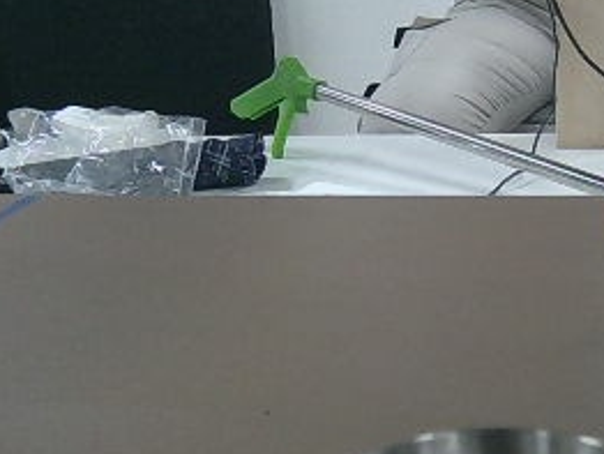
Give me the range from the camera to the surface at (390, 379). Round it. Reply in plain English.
Its depth is about 17 inches.
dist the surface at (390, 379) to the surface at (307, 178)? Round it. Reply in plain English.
About 31 inches, straight-line.
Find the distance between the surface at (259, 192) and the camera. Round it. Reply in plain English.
46 inches from the camera.
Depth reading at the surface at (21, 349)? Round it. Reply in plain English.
Roughly 20 inches.
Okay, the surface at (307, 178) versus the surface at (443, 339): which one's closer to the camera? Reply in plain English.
The surface at (443, 339), it seems.
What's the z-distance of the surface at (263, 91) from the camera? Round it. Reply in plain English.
52 inches.
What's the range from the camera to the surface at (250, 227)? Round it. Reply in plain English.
I'd estimate 26 inches.
